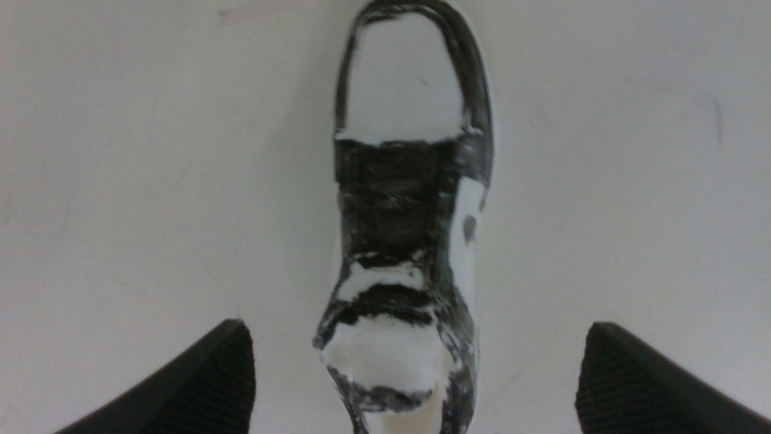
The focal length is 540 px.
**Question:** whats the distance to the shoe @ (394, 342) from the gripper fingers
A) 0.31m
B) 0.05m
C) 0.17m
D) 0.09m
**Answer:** B) 0.05m

